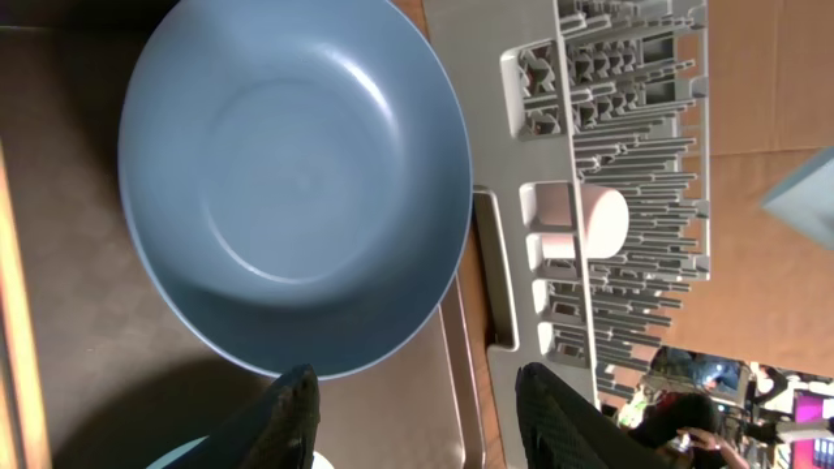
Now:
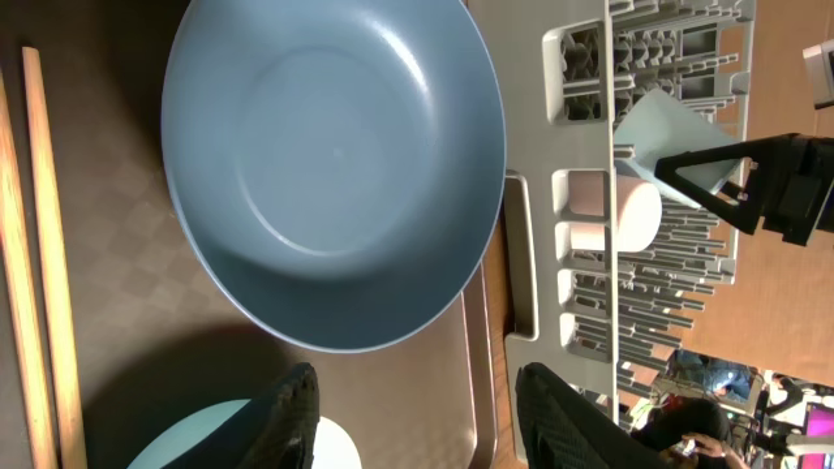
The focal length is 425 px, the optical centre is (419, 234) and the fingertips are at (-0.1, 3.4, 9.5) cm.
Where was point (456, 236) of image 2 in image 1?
[428, 252]
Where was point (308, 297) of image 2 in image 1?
[281, 326]
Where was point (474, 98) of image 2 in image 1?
[436, 119]
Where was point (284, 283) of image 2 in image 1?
[256, 314]
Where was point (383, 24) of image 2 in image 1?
[344, 56]
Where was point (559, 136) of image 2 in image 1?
[523, 150]
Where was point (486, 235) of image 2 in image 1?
[458, 247]
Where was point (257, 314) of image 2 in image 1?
[226, 347]
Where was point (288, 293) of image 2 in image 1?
[260, 325]
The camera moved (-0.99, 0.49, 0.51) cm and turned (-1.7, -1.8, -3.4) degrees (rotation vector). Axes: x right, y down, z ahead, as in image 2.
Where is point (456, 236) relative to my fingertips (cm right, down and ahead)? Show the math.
In image 1: (428, 252)
Lens distortion: small
Without the rotation = (428, 252) rotated by (1.7, 1.8, 3.4) degrees = (441, 240)
Shift in x = 441 − 456 = -15 px
Pixels from centre = 441 − 419 = 22 px
Depth = (focal length × move right − pixels from centre × move ahead) / shift = (425 × (-0.99) − 22 × 0.51) / (-15) = (-420.75 − 11.22) / (-15) = -431.97 / (-15) = 28.8 cm
Right of the camera = (x − centre x) × depth / focal length = (456 − 419) × 28.8 / 425 = 2.5 cm
Down from the camera = (y − centre y) × depth / focal length = (236 − 234) × 28.8 / 425 = 0.1 cm
Offset = (right, down, depth) − fingertips = (2.5, 0.1, 28.8) − (-0.1, 3.4, 9.5) = (2.6, -3.3, 19.3) cm
Would closing now pinch that exact spot? no
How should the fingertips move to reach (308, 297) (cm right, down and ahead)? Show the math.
In image 1: (281, 326)
Lens distortion: small
Without the rotation = (281, 326) rotated by (1.7, 1.8, 3.4) degrees = (292, 304)
Shift in x = 292 − 308 = -16 px
Pixels from centre = 292 − 419 = -127 px
Depth = (focal length × move right − pixels from centre × move ahead) / shift = (425 × (-0.99) − (-127) × 0.51) / (-16) = (-420.75 − (-64.77)) / (-16) = -355.98 / (-16) = 22.2 cm
Right of the camera = (x − centre x) × depth / focal length = (308 − 419) × 22.2 / 425 = -5.8 cm
Down from the camera = (y − centre y) × depth / focal length = (297 − 234) × 22.2 / 425 = 3.3 cm
Offset = (right, down, depth) − fingertips = (-5.8, 3.3, 22.2) − (-0.1, 3.4, 9.5) = (-5.7, -0.1, 12.7) cm
Would closing now pinch that exact spot? no
